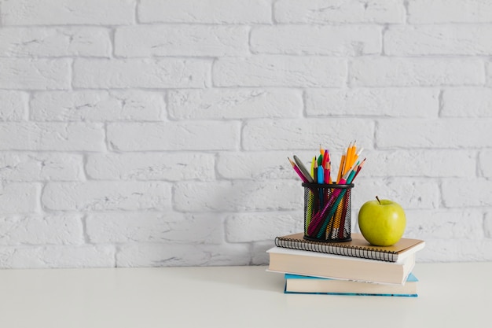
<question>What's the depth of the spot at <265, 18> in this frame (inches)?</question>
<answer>60.4</answer>
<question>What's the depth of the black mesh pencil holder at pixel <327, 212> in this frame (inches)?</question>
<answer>54.6</answer>
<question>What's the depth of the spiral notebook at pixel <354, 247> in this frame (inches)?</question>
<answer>52.2</answer>
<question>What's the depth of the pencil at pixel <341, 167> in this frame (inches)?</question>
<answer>56.5</answer>
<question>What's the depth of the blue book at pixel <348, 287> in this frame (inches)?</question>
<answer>52.4</answer>
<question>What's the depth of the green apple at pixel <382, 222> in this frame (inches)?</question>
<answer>52.7</answer>
